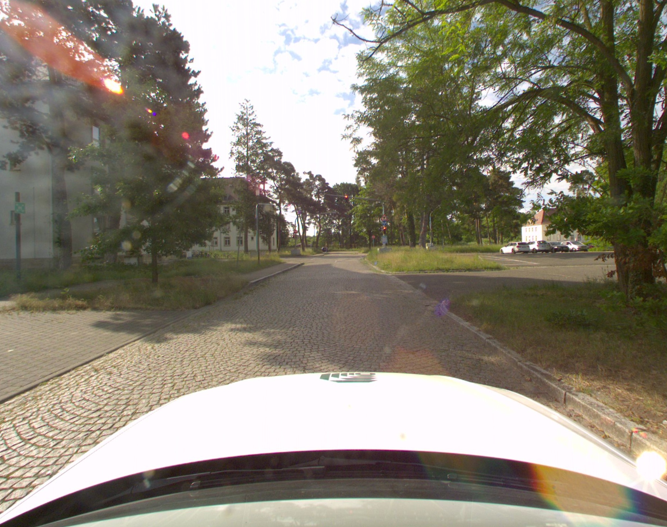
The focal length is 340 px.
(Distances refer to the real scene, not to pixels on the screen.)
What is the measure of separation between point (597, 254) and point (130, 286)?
13.8 metres

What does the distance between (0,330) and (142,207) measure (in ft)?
17.2

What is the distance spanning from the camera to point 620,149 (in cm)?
636

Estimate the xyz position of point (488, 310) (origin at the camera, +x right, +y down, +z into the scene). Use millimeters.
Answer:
(2977, 879, 6443)

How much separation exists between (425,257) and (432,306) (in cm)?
1247

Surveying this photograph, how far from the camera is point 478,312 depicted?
21.5 feet

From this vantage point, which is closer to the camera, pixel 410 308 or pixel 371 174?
pixel 410 308

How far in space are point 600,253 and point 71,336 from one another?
901cm

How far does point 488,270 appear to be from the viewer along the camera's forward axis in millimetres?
18370

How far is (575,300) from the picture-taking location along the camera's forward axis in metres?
6.99

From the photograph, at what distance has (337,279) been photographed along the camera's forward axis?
15.1 meters

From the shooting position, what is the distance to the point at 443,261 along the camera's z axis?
1995 centimetres

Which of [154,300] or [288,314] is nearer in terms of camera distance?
[288,314]

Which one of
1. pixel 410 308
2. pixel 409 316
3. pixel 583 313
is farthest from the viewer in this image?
pixel 410 308

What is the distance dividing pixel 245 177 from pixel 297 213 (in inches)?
456

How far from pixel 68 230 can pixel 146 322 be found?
54.1 feet

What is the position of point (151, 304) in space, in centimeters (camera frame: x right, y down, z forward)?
(-505, 112, 974)

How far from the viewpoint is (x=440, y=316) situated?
294 inches

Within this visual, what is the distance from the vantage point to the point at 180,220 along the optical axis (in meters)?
11.4

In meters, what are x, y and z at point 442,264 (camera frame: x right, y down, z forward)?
(6.39, 0.06, 19.61)

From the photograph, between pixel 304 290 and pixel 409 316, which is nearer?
pixel 409 316

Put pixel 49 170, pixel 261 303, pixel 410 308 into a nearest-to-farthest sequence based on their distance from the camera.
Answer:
pixel 410 308
pixel 261 303
pixel 49 170

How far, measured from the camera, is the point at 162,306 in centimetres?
960
